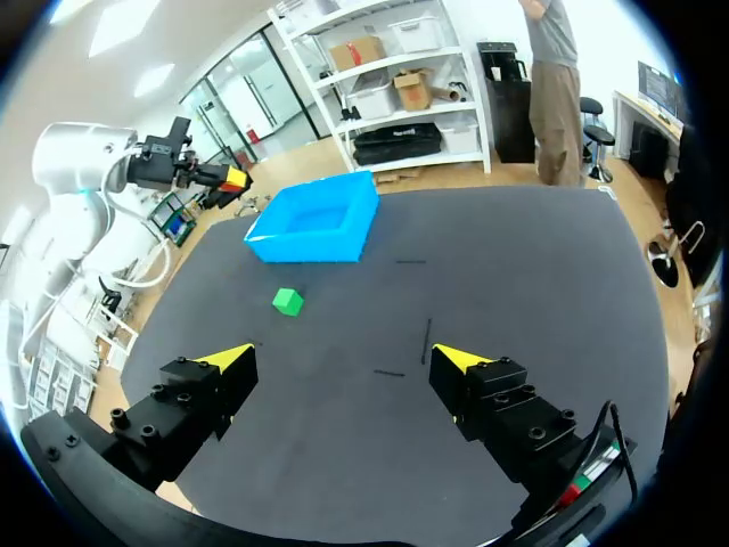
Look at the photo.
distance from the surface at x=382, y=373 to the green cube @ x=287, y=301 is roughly 173mm
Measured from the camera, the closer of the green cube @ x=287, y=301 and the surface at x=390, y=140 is the green cube @ x=287, y=301.
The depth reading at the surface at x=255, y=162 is 3802mm.
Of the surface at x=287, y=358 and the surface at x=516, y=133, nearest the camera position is the surface at x=287, y=358.
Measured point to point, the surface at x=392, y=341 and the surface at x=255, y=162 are 4389mm apart.
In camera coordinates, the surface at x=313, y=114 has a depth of 3104mm.
